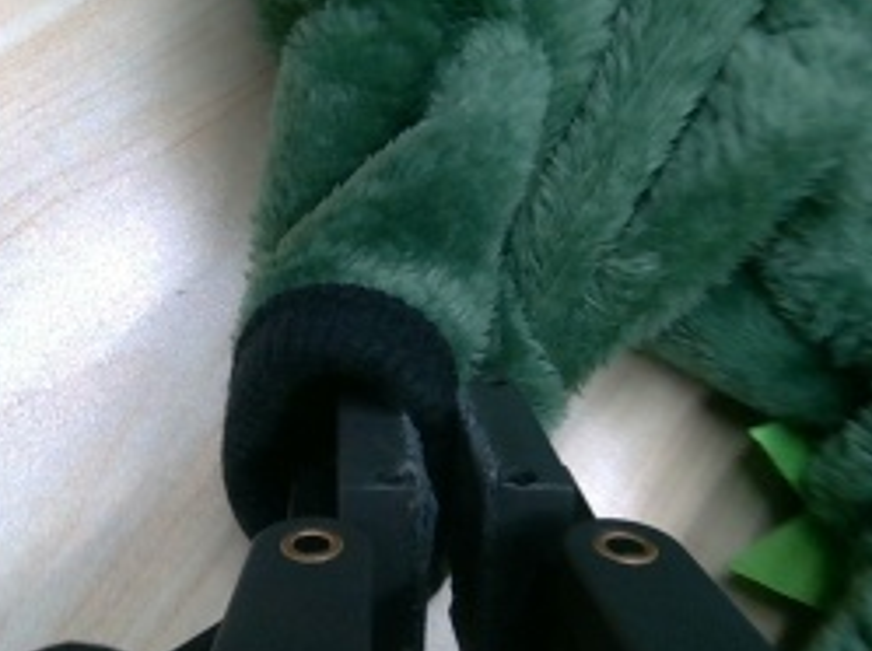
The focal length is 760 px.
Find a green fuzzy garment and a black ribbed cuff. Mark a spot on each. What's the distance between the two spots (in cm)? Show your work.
Green fuzzy garment: at (677, 159), depth: about 12.5 cm
Black ribbed cuff: at (334, 337), depth: about 8.4 cm
Offset across the image: about 6.4 cm
Depth offset = 12.5 - 8.4 = 4.1 cm
Distance = sqrt(offset across the image^2 + depth offset^2) = sqrt(6.4^2 + 4.1^2) = 7.6 cm
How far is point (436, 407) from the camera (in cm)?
8.7
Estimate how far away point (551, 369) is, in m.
0.114
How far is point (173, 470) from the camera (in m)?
0.114
